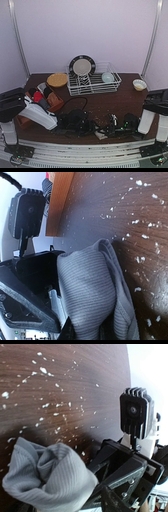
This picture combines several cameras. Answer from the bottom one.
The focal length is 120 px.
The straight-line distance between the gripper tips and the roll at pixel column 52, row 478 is 3.8 cm.
